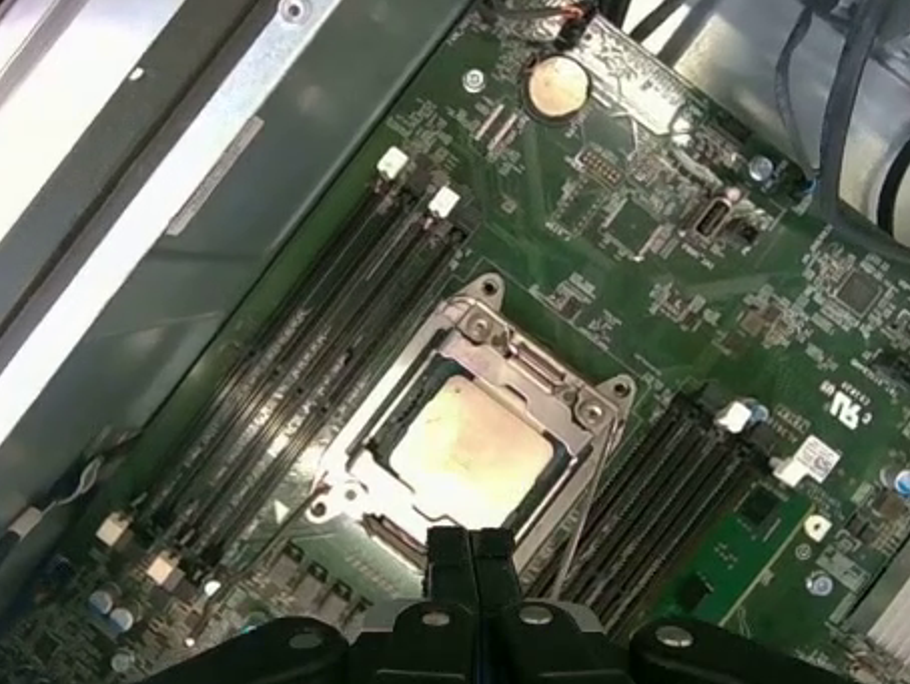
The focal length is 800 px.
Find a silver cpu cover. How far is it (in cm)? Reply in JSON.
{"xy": [476, 434], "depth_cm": 25.8}
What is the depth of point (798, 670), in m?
0.099
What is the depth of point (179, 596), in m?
0.249
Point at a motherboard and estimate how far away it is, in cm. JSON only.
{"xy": [566, 317], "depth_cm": 26.6}
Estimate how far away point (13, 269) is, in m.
0.118
